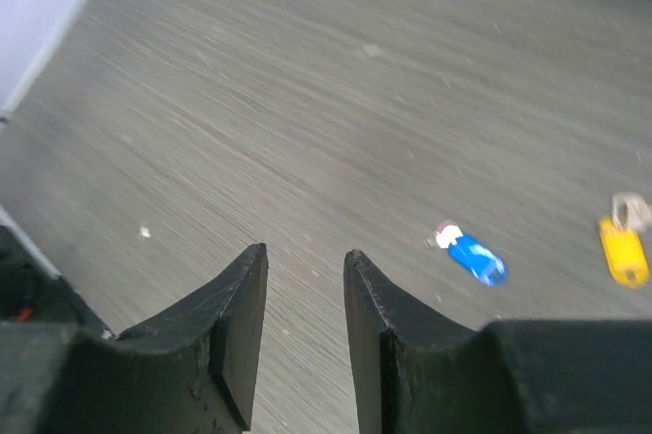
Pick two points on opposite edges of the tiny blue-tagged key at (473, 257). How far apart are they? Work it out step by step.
Actual span ≈ 6.3 cm
Edge pixels: (434, 231), (505, 278)
Span in pixels = √((505 − 434)² + (278 − 231)²) = 85 px
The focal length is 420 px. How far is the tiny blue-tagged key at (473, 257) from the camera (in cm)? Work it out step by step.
Distance from the camera = focal length × actual span / span in pixels = 420 × 6.3 / 85 = 31.1 cm
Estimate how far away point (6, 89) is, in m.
0.63
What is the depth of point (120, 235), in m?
0.46
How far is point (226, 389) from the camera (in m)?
0.08
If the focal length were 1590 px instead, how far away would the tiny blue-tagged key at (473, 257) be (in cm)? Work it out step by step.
Distance from the camera = focal length × actual span / span in pixels = 1590 × 6.3 / 85 = 117.8 cm
